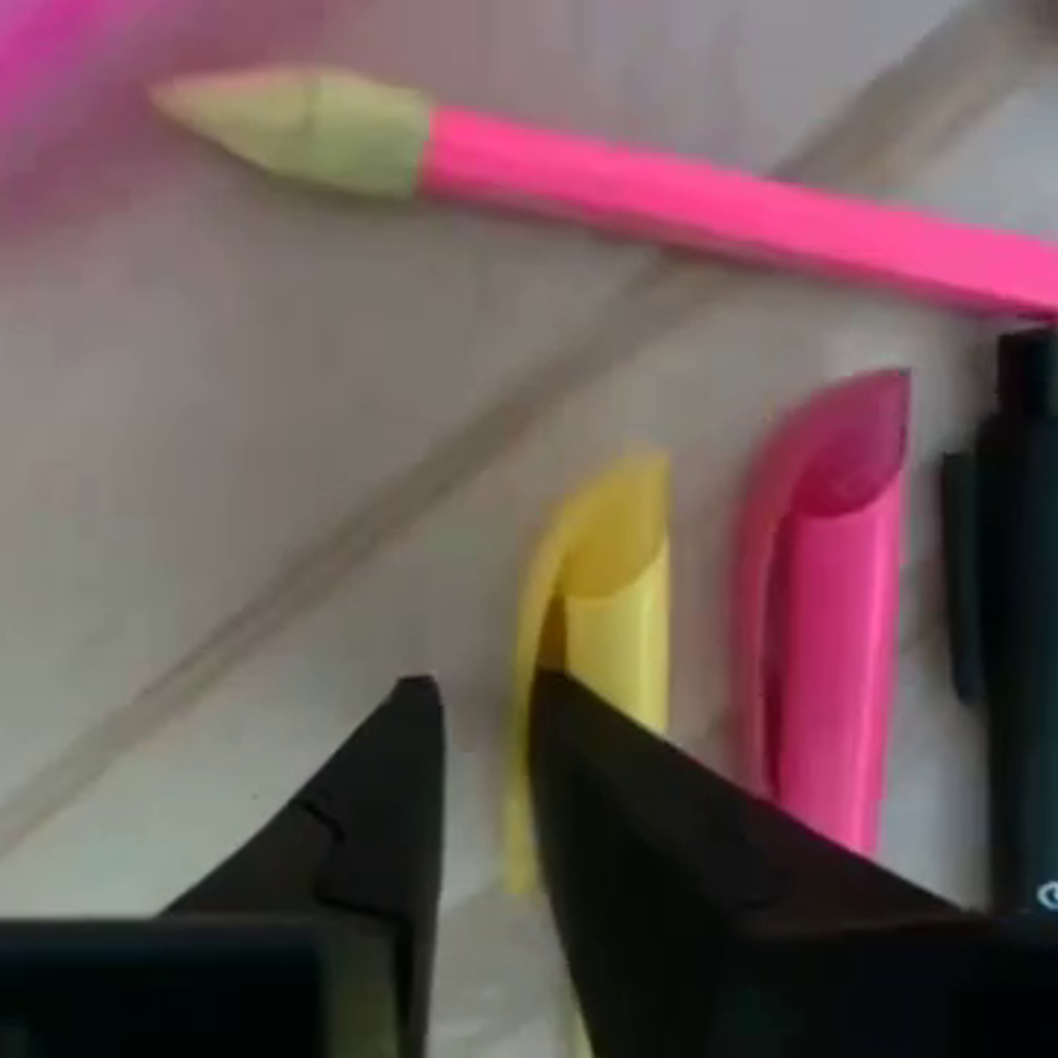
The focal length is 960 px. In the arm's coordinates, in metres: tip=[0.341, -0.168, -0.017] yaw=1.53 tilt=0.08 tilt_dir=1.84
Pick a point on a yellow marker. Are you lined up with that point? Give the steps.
Yellow marker: at (595, 621)
Spot straight below the gripper: (477, 706)
Gap right in the picture ~ 0.009 m
Gap up in the picture ~ 0.015 m
Picture right, in the arm's axes = (cos(yaw), sin(yaw)) = (cos(1.53), sin(1.53)) = (0.041, 0.999)
Picture up, in the arm's axes = (-sin(yaw), cos(yaw)) = (-0.999, 0.041)
Move = gap right * picture right + gap up * picture up = 0.009 * (0.041, 0.999) + 0.015 * (-0.999, 0.041) = (-0.015, 0.010) m
Goal = tip + move = (0.341, -0.168) + (-0.015, 0.010) = (0.326, -0.158) m
Distance to move = sqrt((-0.015)**2 + 0.010**2) = 0.018 m
Lined up (within 0.02 m)? 0.018 < 0.02, so yes
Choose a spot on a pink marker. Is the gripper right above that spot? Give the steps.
Pink marker: at (824, 601)
Spot straight below the gripper: (477, 706)
Gap right in the picture ~ 0.030 m
Gap up in the picture ~ 0.018 m
Picture right, in the arm's axes = (cos(yaw), sin(yaw)) = (cos(1.53), sin(1.53)) = (0.041, 0.999)
Picture up, in the arm's axes = (-sin(yaw), cos(yaw)) = (-0.999, 0.041)
Move = gap right * picture right + gap up * picture up = 0.030 * (0.041, 0.999) + 0.018 * (-0.999, 0.041) = (-0.017, 0.031) m
Goal = tip + move = (0.341, -0.168) + (-0.017, 0.031) = (0.324, -0.137) m
Distance to move = sqrt((-0.017)**2 + 0.031**2) = 0.035 m
Lined up (within 0.02 m)? 0.035 >= 0.02, so no
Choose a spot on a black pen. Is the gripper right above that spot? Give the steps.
Black pen: at (1030, 648)
Spot straight below the gripper: (477, 706)
Gap right in the picture ~ 0.053 m
Gap up in the picture ~ 0.012 m
Picture right, in the arm's axes = (cos(yaw), sin(yaw)) = (cos(1.53), sin(1.53)) = (0.041, 0.999)
Picture up, in the arm's axes = (-sin(yaw), cos(yaw)) = (-0.999, 0.041)
Move = gap right * picture right + gap up * picture up = 0.053 * (0.041, 0.999) + 0.012 * (-0.999, 0.041) = (-0.010, 0.053) m
Goal = tip + move = (0.341, -0.168) + (-0.010, 0.053) = (0.331, -0.115) m
Distance to move = sqrt((-0.010)**2 + 0.053**2) = 0.054 m
Lined up (within 0.02 m)? 0.054 >= 0.02, so no
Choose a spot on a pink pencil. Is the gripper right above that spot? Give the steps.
Pink pencil: at (765, 207)
Spot straight below the gripper: (477, 706)
Gap right in the picture ~ 0.021 m
Gap up in the picture ~ 0.054 m
Picture right, in the arm's axes = (cos(yaw), sin(yaw)) = (cos(1.53), sin(1.53)) = (0.041, 0.999)
Picture up, in the arm's axes = (-sin(yaw), cos(yaw)) = (-0.999, 0.041)
Move = gap right * picture right + gap up * picture up = 0.021 * (0.041, 0.999) + 0.054 * (-0.999, 0.041) = (-0.053, 0.023) m
Goal = tip + move = (0.341, -0.168) + (-0.053, 0.023) = (0.288, -0.145) m
Distance to move = sqrt((-0.053)**2 + 0.023**2) = 0.058 m
Lined up (within 0.02 m)? 0.058 >= 0.02, so no
